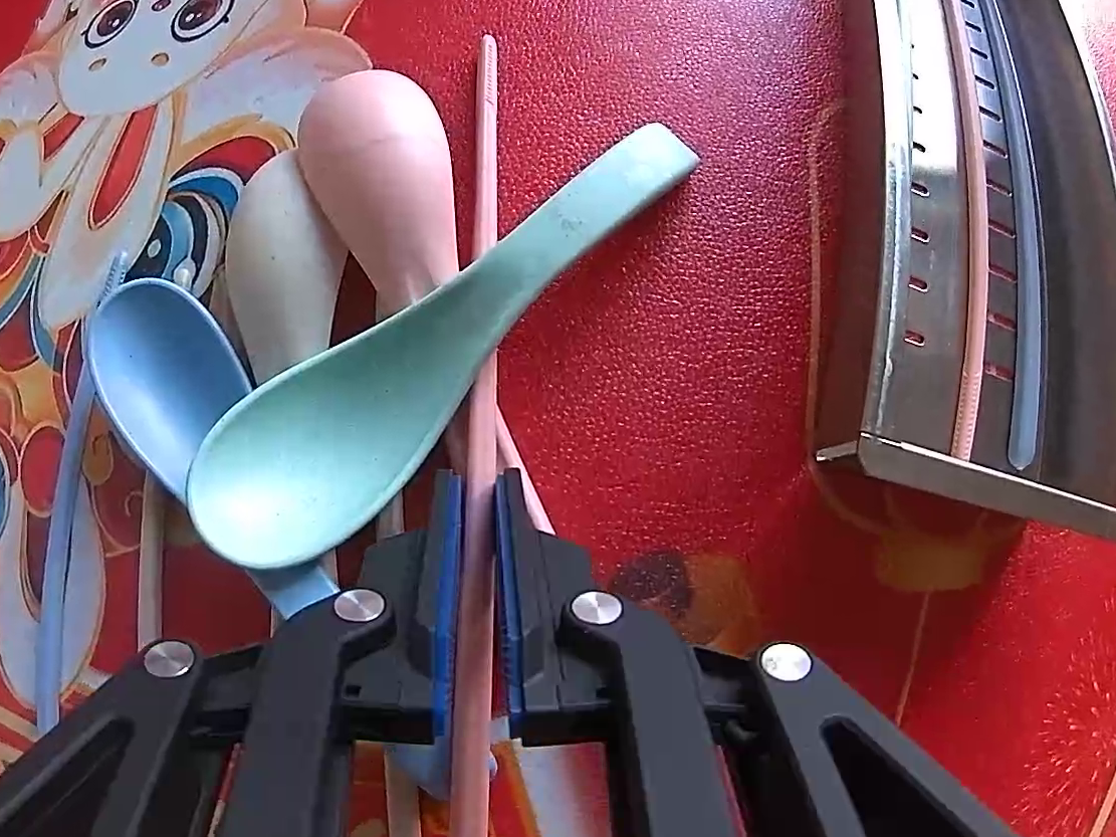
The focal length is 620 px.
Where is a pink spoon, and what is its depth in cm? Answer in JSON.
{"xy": [370, 139], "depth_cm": 14.5}
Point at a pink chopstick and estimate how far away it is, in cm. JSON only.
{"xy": [476, 601], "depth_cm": 11.4}
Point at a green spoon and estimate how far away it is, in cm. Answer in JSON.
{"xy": [319, 447], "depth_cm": 12.5}
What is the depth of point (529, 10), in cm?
18.0
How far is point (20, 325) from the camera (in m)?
0.169
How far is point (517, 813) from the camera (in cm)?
11.5
